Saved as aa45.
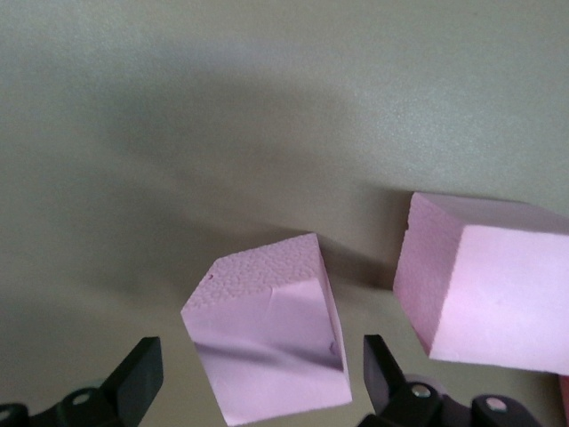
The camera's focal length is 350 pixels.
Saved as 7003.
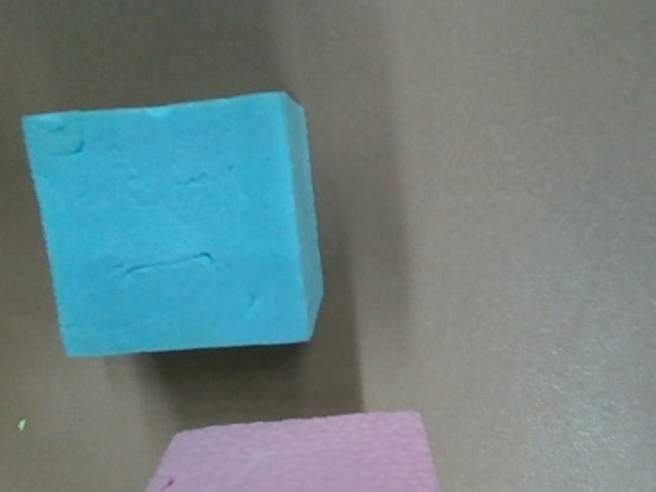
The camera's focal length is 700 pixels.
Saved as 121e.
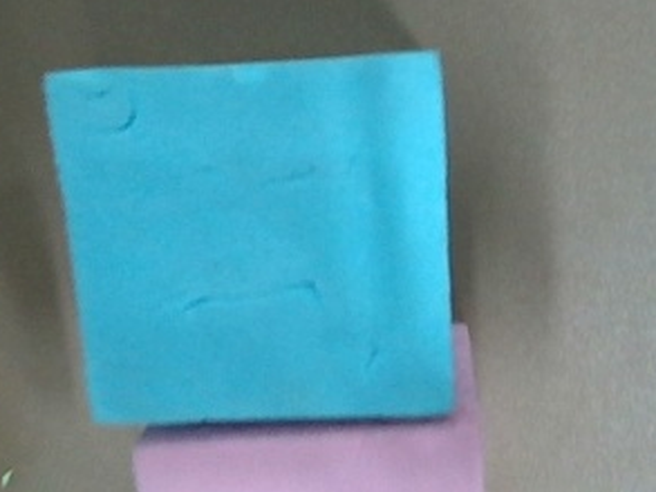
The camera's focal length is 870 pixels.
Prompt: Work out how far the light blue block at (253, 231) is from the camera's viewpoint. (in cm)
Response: 13.8 centimetres, roughly.

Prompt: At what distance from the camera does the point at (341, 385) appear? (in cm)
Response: Roughly 14.2 centimetres from the viewpoint.

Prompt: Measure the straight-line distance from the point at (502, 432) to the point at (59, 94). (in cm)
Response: Just about 12.4 centimetres.

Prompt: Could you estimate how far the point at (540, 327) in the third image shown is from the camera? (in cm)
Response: It's about 19.5 centimetres away.

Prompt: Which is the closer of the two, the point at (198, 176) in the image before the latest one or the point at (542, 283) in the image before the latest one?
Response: That's the point at (198, 176) in the image before the latest one.

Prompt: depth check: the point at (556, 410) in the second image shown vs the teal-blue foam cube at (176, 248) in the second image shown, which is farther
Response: The point at (556, 410) in the second image shown is further away.

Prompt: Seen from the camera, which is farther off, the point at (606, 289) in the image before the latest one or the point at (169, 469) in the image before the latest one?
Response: The point at (606, 289) in the image before the latest one, I'd say.

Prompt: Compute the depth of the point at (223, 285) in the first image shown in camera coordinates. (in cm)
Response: The depth is 15.4 centimetres.

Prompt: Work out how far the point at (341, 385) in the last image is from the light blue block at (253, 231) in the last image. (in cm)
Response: Roughly 2.9 centimetres in a straight line.

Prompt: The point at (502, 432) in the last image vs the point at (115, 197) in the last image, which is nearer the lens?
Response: The point at (115, 197) in the last image is closest.

